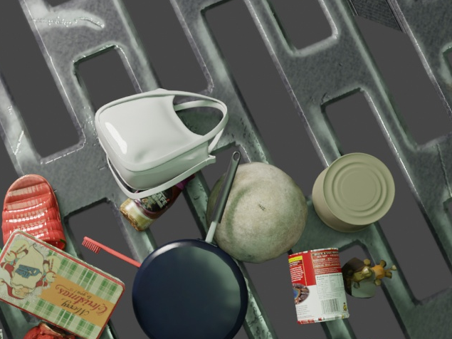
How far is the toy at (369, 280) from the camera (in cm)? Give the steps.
Endpoints: (341, 270), (396, 270)
Real span ≈ 9.4 cm
Span in the image = 396 - 341 = 55 px
Focal length ≈ 650 px
Distance = focal length * real span / span in the image = 650 * 9.4 / 55 = 111.1 cm
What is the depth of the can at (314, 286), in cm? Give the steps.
Endpoints: (312, 249), (323, 321)
Real span ≈ 12.2 cm
Span in the image = sqrt((323 - 312)^2 + (321 - 249)^2) = 73 px
Distance = focal length * real span / span in the image = 650 * 12.2 / 73 = 108.6 cm
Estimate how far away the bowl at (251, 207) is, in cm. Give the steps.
Endpoints: (207, 212), (308, 212)
Real span ≈ 17.1 cm
Span in the image = 308 - 207 = 101 px
Distance = focal length * real span / span in the image = 650 * 17.1 / 101 = 110.0 cm
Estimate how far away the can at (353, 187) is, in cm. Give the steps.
Endpoints: (311, 191), (395, 191)
Real span ≈ 14.4 cm
Span in the image = 395 - 311 = 84 px
Distance = focal length * real span / span in the image = 650 * 14.4 / 84 = 111.4 cm
